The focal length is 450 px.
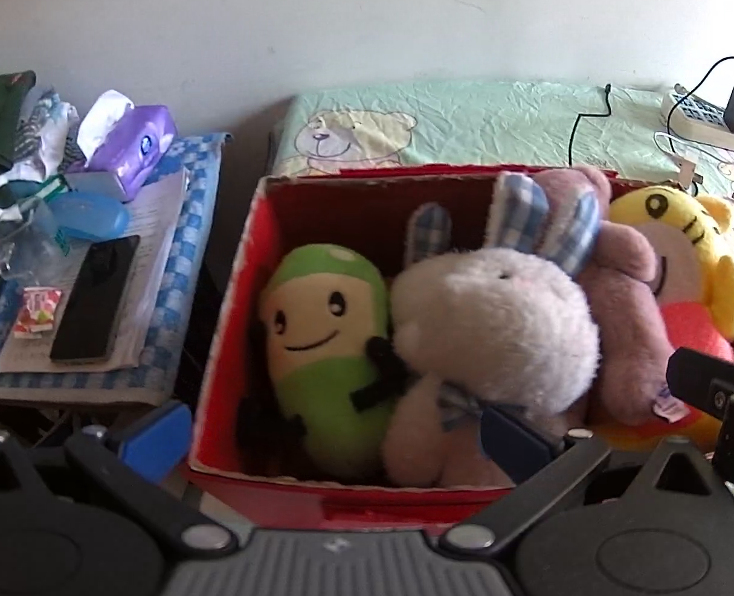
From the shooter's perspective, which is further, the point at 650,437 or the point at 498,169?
the point at 498,169

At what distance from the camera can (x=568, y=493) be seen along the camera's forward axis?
0.234 feet

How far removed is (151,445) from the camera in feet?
0.34

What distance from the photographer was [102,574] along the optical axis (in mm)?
44

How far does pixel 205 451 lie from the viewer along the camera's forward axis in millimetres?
172

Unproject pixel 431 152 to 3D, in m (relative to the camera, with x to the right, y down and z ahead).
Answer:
(0.075, -0.166, 0.492)

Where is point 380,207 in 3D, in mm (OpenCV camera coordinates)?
(9, -57, 281)

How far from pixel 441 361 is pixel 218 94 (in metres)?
0.61

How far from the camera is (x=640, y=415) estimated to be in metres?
0.16

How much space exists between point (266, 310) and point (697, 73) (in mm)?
817

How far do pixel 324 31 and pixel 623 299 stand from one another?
54.9cm

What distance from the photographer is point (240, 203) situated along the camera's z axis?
2.533 feet

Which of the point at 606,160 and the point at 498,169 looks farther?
the point at 606,160

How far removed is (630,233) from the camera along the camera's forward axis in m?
0.19

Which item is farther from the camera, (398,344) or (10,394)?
(10,394)

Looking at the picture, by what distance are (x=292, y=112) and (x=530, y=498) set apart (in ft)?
2.00

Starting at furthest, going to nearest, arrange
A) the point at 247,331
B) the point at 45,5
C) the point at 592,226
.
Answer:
the point at 45,5 → the point at 247,331 → the point at 592,226

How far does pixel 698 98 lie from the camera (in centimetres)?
51.2

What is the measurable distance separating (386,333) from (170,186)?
1.338 ft

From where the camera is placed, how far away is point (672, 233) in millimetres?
204

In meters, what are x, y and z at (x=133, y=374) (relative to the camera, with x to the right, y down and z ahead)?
(-0.202, 0.067, 0.349)

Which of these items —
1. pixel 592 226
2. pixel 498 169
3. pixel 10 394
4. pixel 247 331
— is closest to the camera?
pixel 592 226

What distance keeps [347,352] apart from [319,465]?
0.06m
